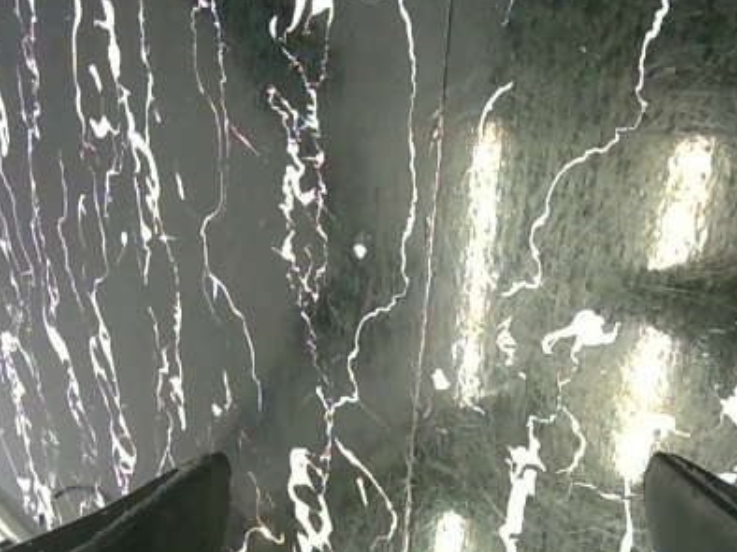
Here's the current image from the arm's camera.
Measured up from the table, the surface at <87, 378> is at 0.0 inches.
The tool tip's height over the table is 2.4 inches.
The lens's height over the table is 6.3 inches.
